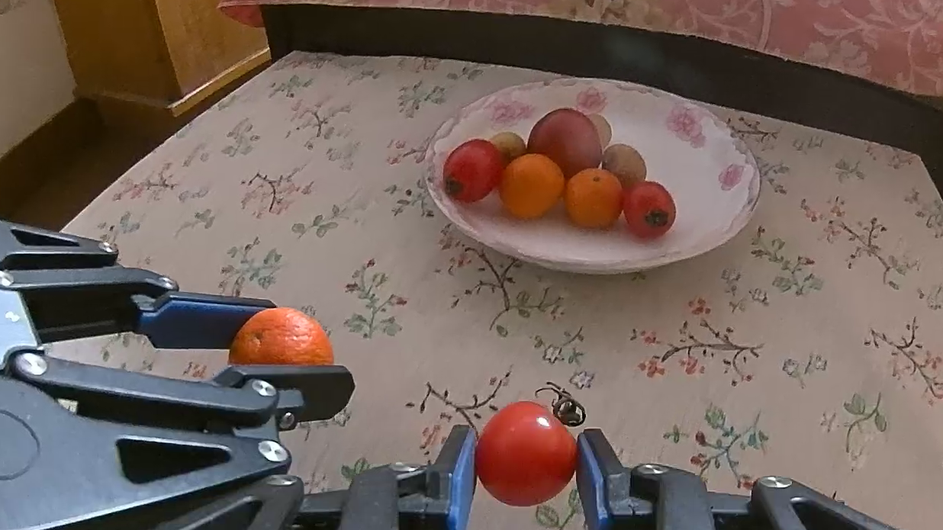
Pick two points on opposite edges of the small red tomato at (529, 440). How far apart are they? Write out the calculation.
Physical size ≈ 2.7 cm
Edge pixels: (518, 506), (536, 402)
Size in the image = √((536 − 518)² + (506 − 402)²) = 106 px
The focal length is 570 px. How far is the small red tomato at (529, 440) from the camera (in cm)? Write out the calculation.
Depth = focal length × physical size ÷ size in the image = 570 × 2.7 ÷ 106 = 14.5 cm
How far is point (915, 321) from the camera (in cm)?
25.1
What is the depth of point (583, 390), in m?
0.239
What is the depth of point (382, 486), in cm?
9.0
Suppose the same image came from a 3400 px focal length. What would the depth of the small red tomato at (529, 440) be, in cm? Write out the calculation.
Depth = focal length × physical size ÷ size in the image = 3400 × 2.7 ÷ 106 = 86.6 cm
